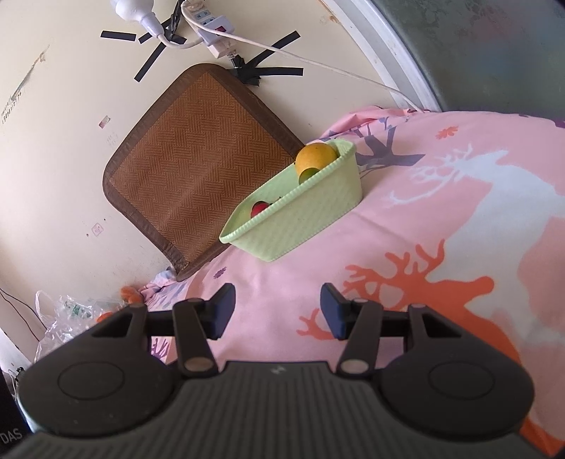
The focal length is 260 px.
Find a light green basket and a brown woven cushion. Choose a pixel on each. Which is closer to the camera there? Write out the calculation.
Light green basket: at (307, 208), depth ≈ 25.0 cm
Brown woven cushion: at (208, 142), depth ≈ 50.3 cm
Compare the depths: 25.0 < 50.3
Closer: light green basket
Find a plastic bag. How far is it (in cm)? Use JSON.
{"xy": [65, 317], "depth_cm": 49.4}
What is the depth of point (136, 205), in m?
0.536
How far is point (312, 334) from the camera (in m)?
0.158
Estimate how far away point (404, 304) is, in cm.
13.1
